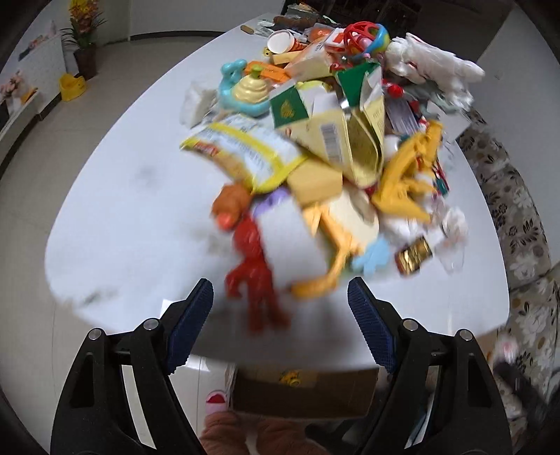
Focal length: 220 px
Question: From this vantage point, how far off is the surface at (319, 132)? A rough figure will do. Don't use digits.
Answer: Sixteen centimetres.

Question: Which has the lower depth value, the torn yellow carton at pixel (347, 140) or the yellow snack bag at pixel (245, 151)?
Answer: The torn yellow carton.

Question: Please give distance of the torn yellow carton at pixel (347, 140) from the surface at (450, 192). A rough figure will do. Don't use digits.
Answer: Thirty-two centimetres.

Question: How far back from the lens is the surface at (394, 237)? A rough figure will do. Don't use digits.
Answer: Nineteen centimetres.

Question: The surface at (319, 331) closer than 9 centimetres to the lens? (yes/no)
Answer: No.

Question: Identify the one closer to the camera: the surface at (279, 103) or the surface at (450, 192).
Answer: The surface at (279, 103).

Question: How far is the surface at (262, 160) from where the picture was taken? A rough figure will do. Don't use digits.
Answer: Seventeen centimetres.

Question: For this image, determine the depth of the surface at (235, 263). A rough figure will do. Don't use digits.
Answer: Sixteen centimetres.

